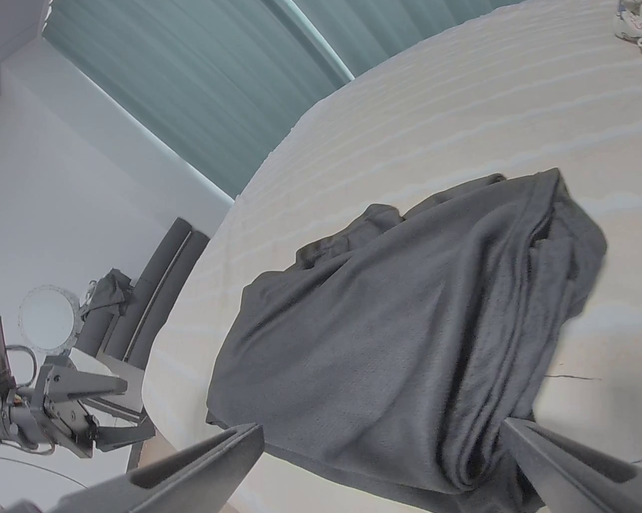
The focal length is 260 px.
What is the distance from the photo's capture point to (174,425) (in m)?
0.325

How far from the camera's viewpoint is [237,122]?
183.7 cm

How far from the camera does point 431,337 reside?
0.345 ft

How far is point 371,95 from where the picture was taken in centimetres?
64.5

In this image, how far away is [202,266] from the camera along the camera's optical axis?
726 millimetres

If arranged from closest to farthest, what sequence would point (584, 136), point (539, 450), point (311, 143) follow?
point (539, 450) < point (584, 136) < point (311, 143)

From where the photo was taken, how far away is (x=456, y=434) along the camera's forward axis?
0.079m

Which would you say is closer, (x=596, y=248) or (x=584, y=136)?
(x=596, y=248)

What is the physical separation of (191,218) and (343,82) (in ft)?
5.345

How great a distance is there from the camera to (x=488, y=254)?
11.4cm

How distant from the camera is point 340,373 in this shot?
135mm

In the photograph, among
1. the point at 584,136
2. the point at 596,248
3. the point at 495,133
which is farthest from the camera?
the point at 495,133

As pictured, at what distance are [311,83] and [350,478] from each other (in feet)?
5.911

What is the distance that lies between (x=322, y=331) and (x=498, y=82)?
0.393 m

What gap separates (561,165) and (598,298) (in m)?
0.116

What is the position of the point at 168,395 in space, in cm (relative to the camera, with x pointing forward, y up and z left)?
(39.8, -23.2, 28.5)

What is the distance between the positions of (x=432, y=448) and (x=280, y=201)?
1.657ft

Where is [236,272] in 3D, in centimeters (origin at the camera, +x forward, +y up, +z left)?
(46.6, -2.5, 15.2)

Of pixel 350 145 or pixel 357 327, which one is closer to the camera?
pixel 357 327

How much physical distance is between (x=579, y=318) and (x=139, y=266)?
240.8 centimetres

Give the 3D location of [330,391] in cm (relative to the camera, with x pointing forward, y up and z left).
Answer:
(13.4, -7.6, -0.3)

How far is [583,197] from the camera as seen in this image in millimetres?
114

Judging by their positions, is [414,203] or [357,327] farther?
[414,203]
